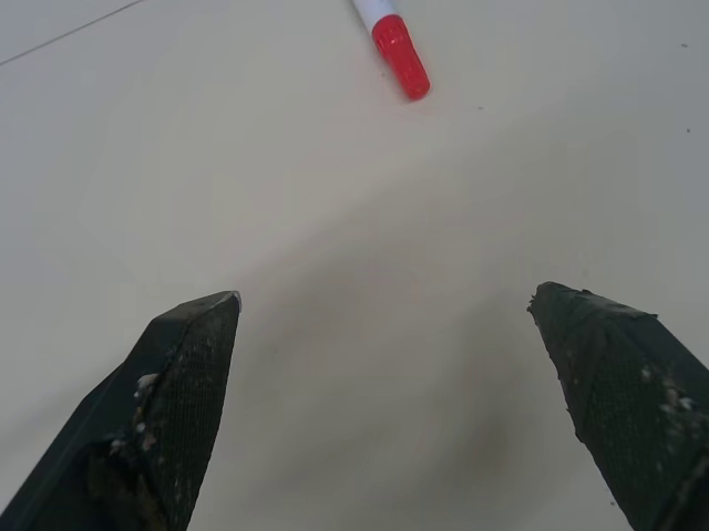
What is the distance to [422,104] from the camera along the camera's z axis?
16.5 cm

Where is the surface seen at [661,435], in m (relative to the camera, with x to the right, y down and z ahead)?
(0.044, 0.024, 0.062)

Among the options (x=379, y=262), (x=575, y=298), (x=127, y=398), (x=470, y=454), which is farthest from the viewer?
(x=379, y=262)

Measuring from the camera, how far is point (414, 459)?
11.1cm

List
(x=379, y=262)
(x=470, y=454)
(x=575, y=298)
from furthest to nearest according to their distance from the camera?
(x=379, y=262)
(x=470, y=454)
(x=575, y=298)

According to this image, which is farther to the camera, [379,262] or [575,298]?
[379,262]

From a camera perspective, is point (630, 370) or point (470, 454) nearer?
point (630, 370)

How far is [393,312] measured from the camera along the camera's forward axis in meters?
0.13

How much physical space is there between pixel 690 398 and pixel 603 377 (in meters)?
0.02

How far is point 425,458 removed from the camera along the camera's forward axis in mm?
111

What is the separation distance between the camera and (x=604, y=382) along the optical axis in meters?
0.07

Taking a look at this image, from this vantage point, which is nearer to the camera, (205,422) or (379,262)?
(205,422)

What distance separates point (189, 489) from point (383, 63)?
0.16 metres

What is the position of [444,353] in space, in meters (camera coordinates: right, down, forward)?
(0.026, 0.025, 0.126)

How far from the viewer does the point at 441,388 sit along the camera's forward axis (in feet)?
0.40

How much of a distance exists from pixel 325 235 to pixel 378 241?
0.060 feet

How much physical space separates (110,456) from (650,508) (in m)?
0.08

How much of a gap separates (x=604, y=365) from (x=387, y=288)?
0.07 meters

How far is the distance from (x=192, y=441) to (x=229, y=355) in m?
0.03

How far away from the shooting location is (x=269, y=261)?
14.4 centimetres

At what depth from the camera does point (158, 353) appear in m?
0.07

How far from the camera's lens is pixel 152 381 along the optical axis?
62mm

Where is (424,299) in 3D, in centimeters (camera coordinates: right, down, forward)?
(2.2, 1.0, 13.5)
